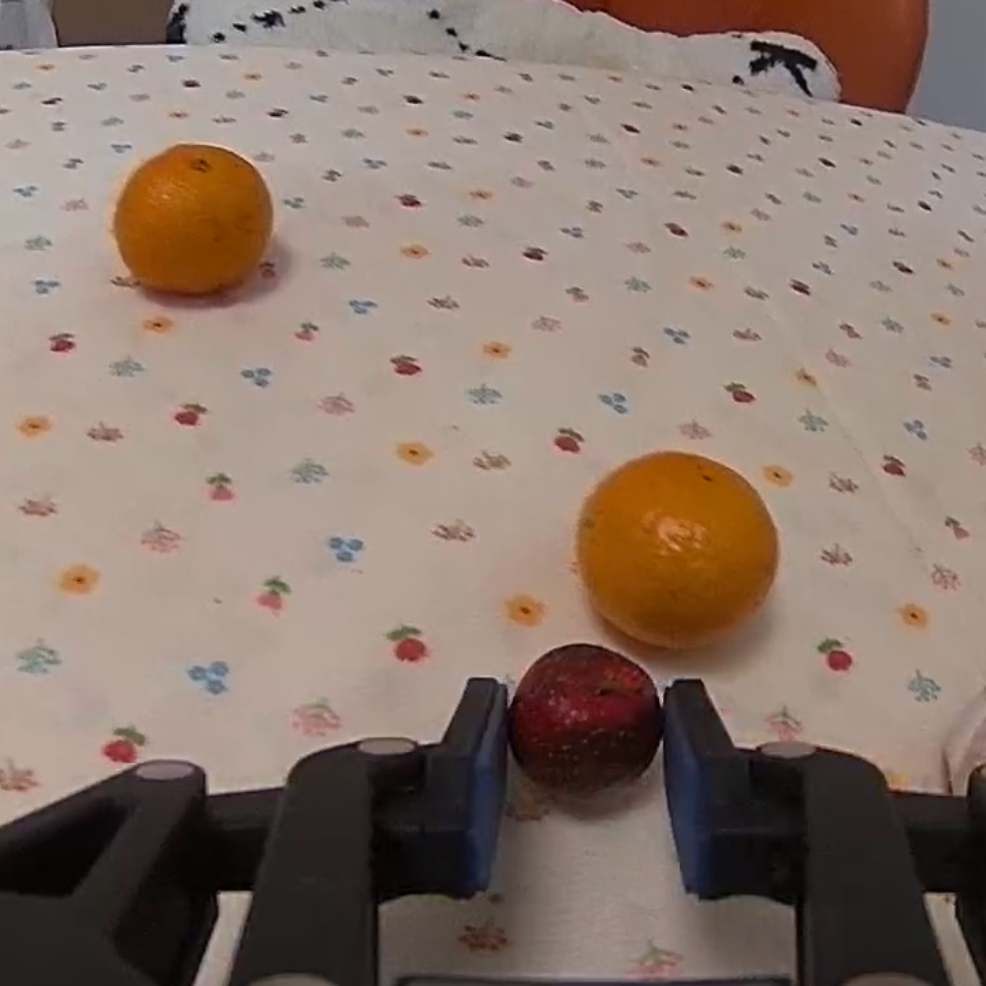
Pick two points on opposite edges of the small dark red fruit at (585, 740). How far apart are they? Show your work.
True size ≈ 2.4 cm
Edge pixels: (585, 643), (585, 795)
Size in the image = 795 − 643 = 152 px
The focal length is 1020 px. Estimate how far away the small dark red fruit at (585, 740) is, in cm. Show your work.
Distance = focal length × true size / size in the image = 1020 × 2.4 / 152 = 16.1 cm
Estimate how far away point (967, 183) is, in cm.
44.9
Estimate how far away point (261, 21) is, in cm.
61.6
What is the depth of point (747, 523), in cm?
18.9
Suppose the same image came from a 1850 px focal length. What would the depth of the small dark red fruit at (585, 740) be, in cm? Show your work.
Distance = focal length × true size / size in the image = 1850 × 2.4 / 152 = 29.2 cm
